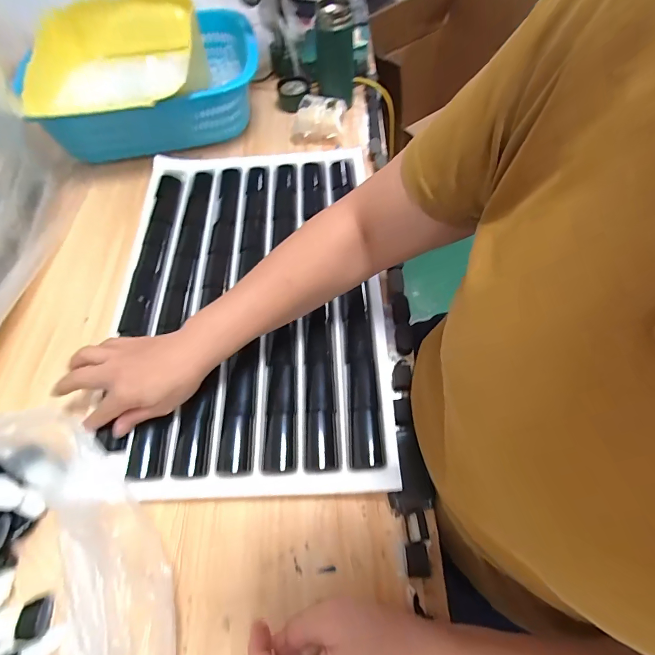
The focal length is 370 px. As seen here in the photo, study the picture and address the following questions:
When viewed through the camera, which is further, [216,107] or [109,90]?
[109,90]

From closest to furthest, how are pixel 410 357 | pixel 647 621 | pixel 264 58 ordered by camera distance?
pixel 647 621
pixel 410 357
pixel 264 58

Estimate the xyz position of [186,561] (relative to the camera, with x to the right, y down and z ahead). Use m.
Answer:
(-0.133, 0.220, 0.348)

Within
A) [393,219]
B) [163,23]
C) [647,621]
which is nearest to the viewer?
[647,621]

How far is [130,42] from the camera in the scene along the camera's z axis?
0.692 meters

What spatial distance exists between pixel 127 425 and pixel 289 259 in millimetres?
239

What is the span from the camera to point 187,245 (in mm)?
517

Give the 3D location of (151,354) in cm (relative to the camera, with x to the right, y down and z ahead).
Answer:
(-17.0, 2.6, 35.7)

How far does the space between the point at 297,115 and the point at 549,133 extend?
0.539 metres

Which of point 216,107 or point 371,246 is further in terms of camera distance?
point 216,107

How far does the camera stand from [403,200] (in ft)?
1.003

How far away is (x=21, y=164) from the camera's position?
56.5cm

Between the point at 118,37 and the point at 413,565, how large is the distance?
0.946 m

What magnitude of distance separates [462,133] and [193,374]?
0.303 meters

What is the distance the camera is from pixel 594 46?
171 millimetres

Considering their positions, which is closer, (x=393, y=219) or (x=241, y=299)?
(x=393, y=219)

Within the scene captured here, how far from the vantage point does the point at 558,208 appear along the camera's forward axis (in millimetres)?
190

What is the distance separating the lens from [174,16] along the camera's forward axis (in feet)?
2.170

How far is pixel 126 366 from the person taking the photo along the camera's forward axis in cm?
35.9

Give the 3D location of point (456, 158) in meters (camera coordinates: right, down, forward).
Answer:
(0.089, -0.117, 0.255)

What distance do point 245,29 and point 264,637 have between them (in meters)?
0.845

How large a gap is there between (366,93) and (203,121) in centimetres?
31.2

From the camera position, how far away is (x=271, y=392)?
1.377ft
